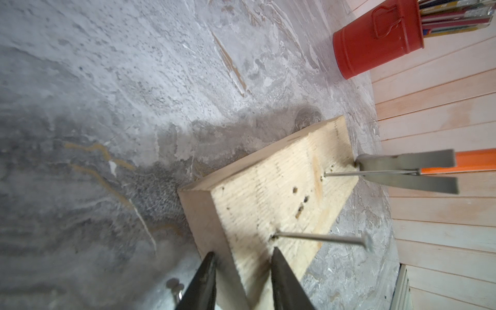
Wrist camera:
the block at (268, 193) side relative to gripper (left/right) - Right
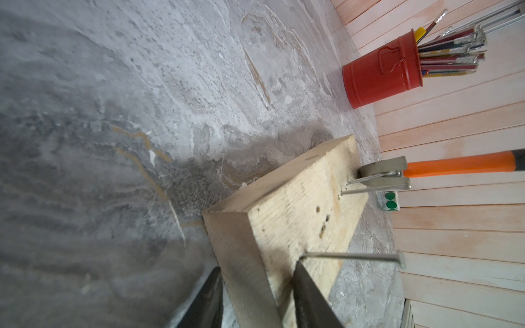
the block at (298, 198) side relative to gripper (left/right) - Right
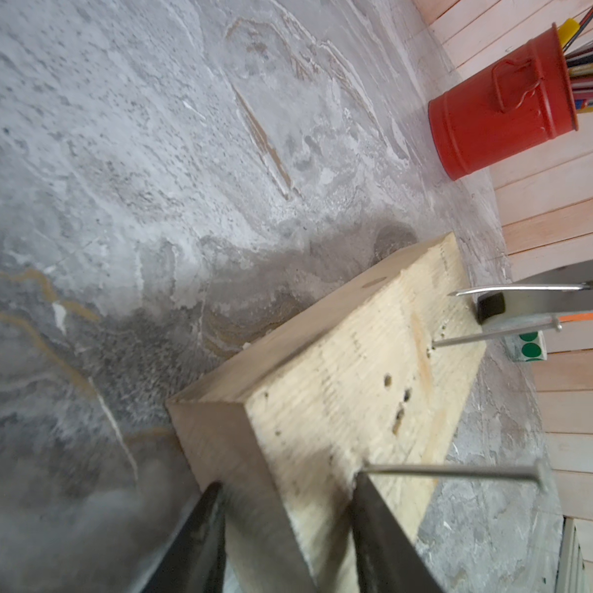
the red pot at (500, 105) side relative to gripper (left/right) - Right
